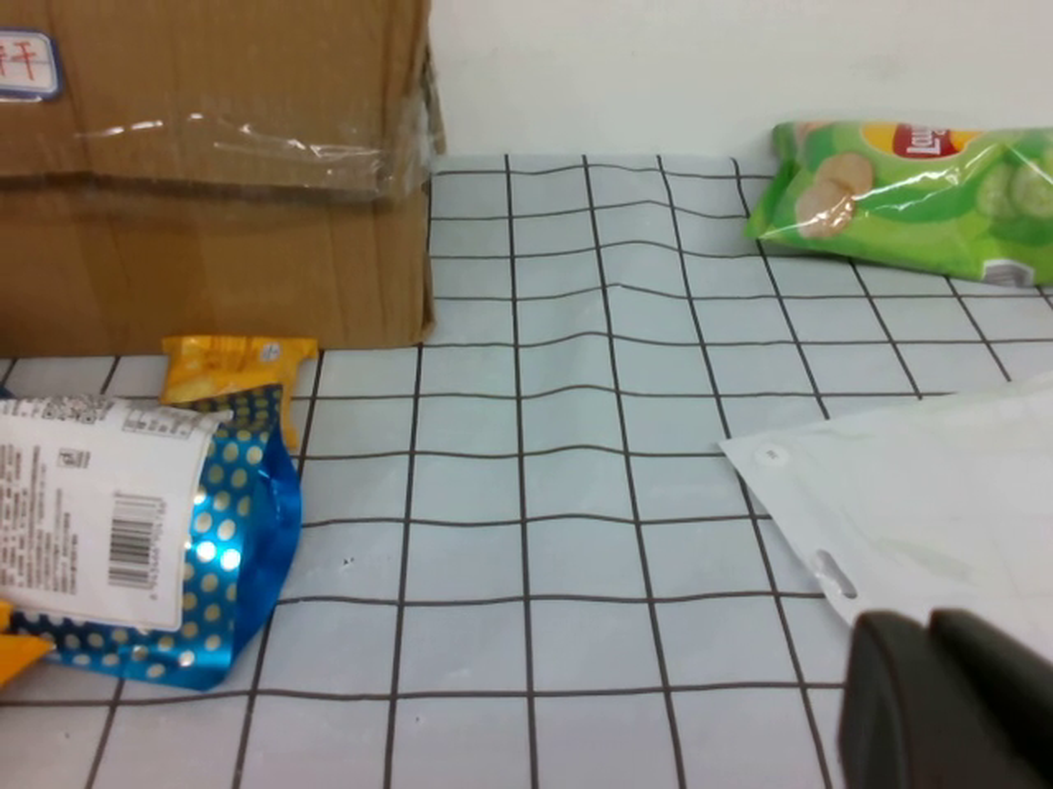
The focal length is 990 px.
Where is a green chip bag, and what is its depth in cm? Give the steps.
Position in the image: (941, 201)
Edge pixels: (899, 265), (905, 125)
Size in pixels = sqrt((905 - 899)**2 + (265 - 125)**2) = 140 px
True size ~ 7.6 cm
Distance = focal length * true size / size in pixels = 990 * 7.6 / 140 = 53.7 cm
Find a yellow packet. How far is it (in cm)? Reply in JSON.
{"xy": [206, 365], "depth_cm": 44.8}
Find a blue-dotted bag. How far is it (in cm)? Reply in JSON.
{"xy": [242, 538], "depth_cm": 34.6}
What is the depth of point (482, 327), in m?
0.52
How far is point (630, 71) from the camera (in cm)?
59.7
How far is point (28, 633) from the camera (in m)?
0.35
